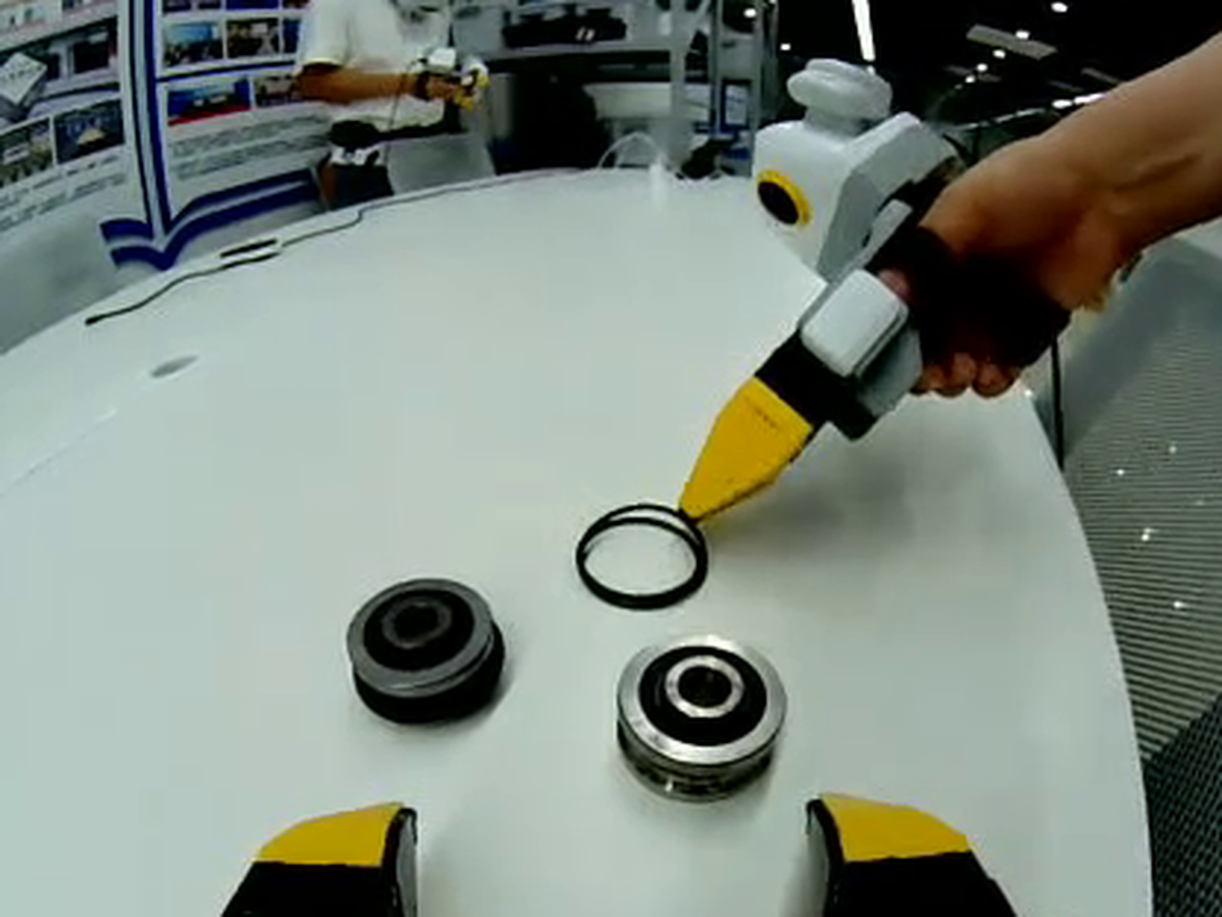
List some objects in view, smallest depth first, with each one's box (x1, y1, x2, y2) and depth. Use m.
silver metal bearing: [617, 635, 787, 799], 0.136 m
silver metal bearing: [347, 579, 505, 723], 0.153 m
black rubber ring: [352, 626, 505, 726], 0.157 m
gray mesh chair: [385, 132, 494, 194], 1.505 m

